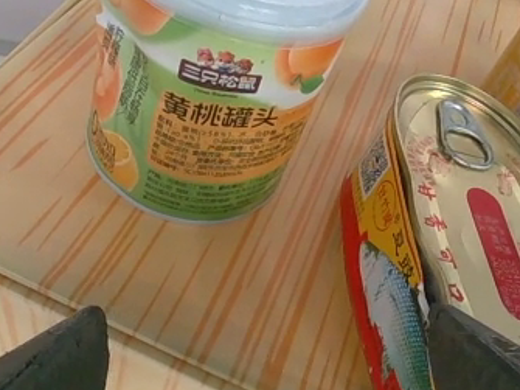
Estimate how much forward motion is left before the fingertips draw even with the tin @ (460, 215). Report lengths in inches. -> 1.8 in
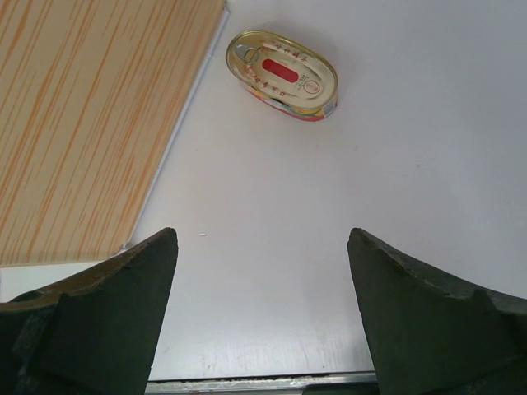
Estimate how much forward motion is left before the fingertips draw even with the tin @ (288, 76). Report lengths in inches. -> 10.4 in
